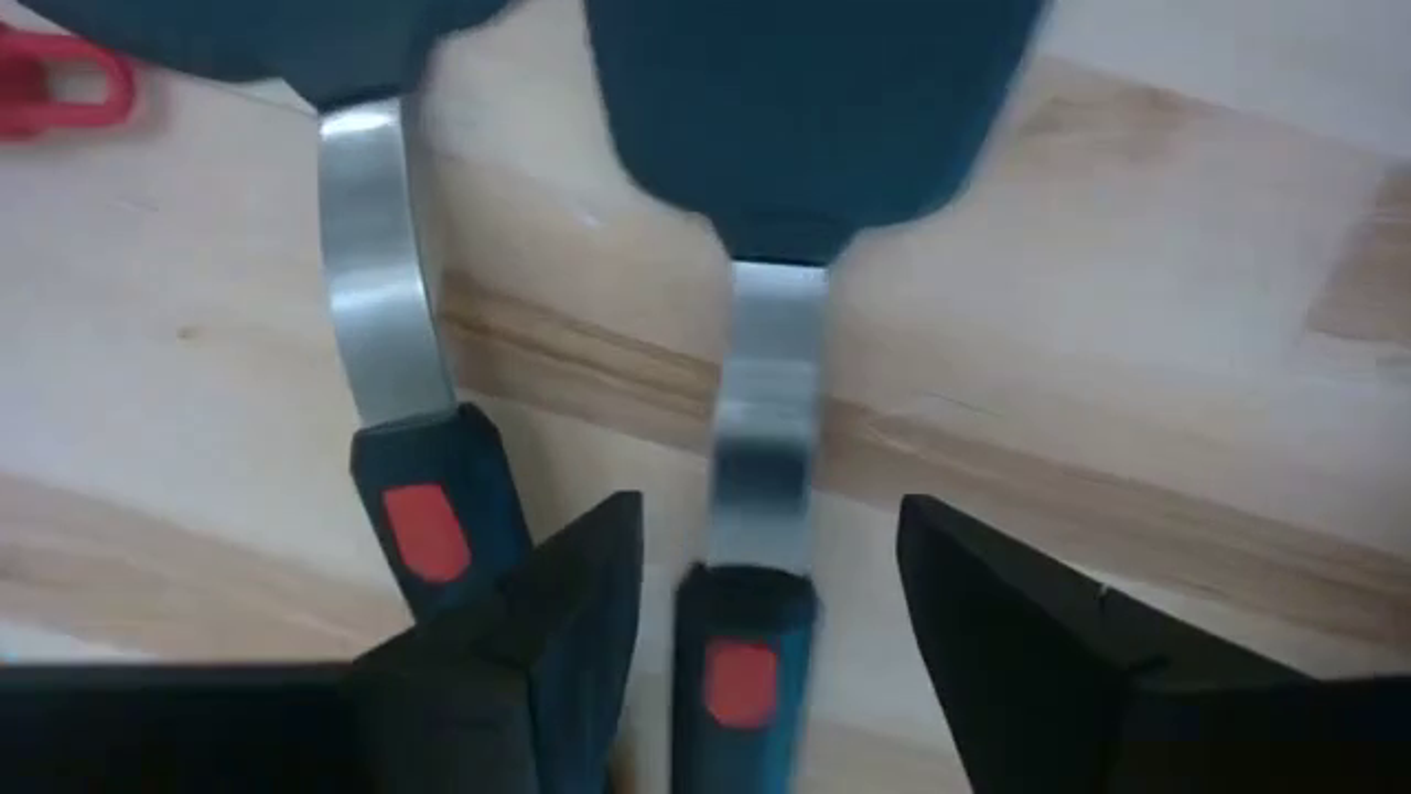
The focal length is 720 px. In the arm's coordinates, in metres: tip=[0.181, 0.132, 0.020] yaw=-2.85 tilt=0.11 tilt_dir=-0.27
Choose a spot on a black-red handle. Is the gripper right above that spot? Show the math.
Black-red handle: at (433, 477)
Where the gripper would land: (776, 469)
Offset right in the picture ≈ -0.058 m
Offset up in the picture ≈ 0.001 m
Picture right, in the arm's axes = (cos(yaw), sin(yaw)) = (cos(-2.85), sin(-2.85)) = (-0.958, -0.287)
Picture up, in the arm's axes = (-sin(yaw), cos(yaw)) = (0.287, -0.958)
Move = offset right × picture right + offset up × picture up = -0.058 × (-0.958, -0.287) + 0.001 × (0.287, -0.958) = (0.056, 0.016) m
Goal = tip + move = (0.181, 0.132) + (0.056, 0.016) = (0.237, 0.148) m
Distance to move = √(0.056² + 0.016²) = 0.058 m
Lined up (within 0.02 m)? 0.058 ≥ 0.02, so no
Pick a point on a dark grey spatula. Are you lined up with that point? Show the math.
Dark grey spatula: at (801, 109)
Where the gripper would land: (776, 469)
Offset right in the picture ≈ 0.002 m
Offset up in the picture ≈ 0.061 m
Picture right, in the arm's axes = (cos(yaw), sin(yaw)) = (cos(-2.85), sin(-2.85)) = (-0.958, -0.287)
Picture up, in the arm's axes = (-sin(yaw), cos(yaw)) = (0.287, -0.958)
Move = offset right × picture right + offset up × picture up = 0.002 × (-0.958, -0.287) + 0.061 × (0.287, -0.958) = (0.016, -0.059) m
Goal = tip + move = (0.181, 0.132) + (0.016, -0.059) = (0.197, 0.073) m
Distance to move = √(0.016² + (-0.059)²) = 0.061 m
Lined up (within 0.02 m)? 0.061 ≥ 0.02, so no
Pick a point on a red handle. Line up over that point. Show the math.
Red handle: at (111, 109)
Where the gripper would land: (776, 469)
Offset right in the picture ≈ -0.125 m
Offset up in the picture ≈ 0.063 m
Picture right, in the arm's axes = (cos(yaw), sin(yaw)) = (cos(-2.85), sin(-2.85)) = (-0.958, -0.287)
Picture up, in the arm's axes = (-sin(yaw), cos(yaw)) = (0.287, -0.958)
Move = offset right × picture right + offset up × picture up = -0.125 × (-0.958, -0.287) + 0.063 × (0.287, -0.958) = (0.138, -0.024) m
Goal = tip + move = (0.181, 0.132) + (0.138, -0.024) = (0.319, 0.108) m
Distance to move = √(0.138² + (-0.024)²) = 0.140 m
Lined up before moving (within 0.02 m)? 0.140 ≥ 0.02, so no
